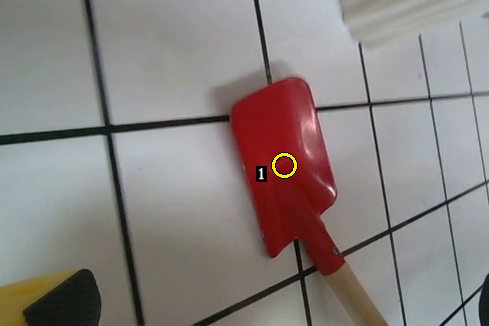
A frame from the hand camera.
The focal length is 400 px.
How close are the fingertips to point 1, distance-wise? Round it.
0.14m.
